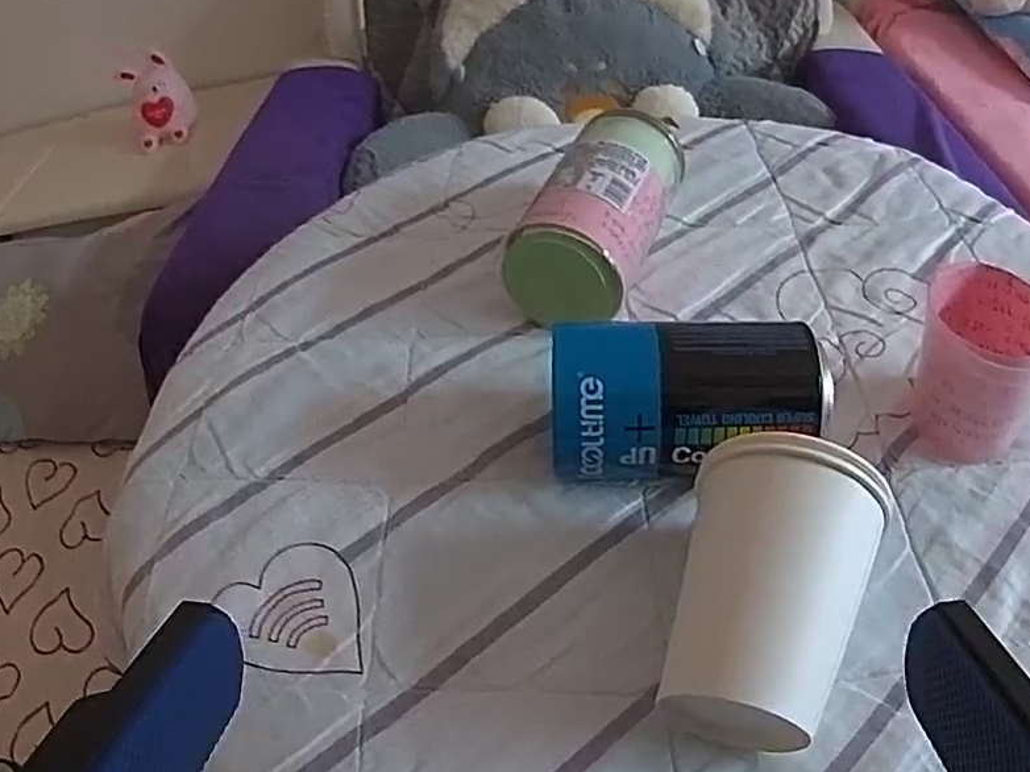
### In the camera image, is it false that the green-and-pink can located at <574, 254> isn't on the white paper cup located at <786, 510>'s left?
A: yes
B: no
A

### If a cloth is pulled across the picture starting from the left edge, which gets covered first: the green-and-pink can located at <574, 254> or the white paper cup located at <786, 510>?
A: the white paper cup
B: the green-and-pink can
B

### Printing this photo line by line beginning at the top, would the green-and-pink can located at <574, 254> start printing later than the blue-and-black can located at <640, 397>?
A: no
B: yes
A

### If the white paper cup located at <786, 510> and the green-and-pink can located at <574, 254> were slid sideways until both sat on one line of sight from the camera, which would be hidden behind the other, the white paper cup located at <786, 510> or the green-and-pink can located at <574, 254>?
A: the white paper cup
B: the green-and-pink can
B

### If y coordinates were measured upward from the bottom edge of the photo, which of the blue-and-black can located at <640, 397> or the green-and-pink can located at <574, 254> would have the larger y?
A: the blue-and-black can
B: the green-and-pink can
B

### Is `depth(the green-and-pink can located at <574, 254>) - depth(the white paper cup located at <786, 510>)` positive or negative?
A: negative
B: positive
B

